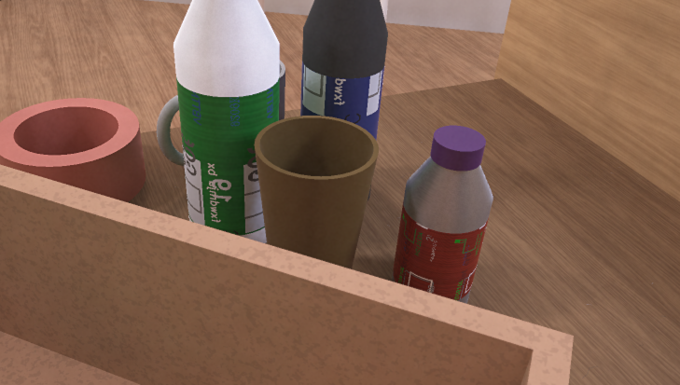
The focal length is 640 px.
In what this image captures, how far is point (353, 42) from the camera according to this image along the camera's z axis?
431 mm

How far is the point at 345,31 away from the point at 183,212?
0.617 feet

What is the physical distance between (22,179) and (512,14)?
0.553 metres

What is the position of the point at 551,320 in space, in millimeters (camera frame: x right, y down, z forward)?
(140, 85, 427)

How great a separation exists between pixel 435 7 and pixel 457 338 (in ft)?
8.119

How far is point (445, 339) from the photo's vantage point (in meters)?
0.258

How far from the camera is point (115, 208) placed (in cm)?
29.9

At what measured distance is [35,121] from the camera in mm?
513

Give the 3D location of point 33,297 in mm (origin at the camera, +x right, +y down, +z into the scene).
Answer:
(-169, 58, 351)

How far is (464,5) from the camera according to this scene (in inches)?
100.73

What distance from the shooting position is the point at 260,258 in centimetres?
27.7

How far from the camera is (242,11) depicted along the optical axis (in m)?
0.379

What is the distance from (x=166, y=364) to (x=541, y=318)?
0.243 meters

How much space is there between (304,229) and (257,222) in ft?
0.313

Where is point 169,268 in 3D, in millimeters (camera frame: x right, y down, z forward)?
(-79, 35, 296)

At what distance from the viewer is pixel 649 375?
0.393 m

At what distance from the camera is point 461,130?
0.380 metres
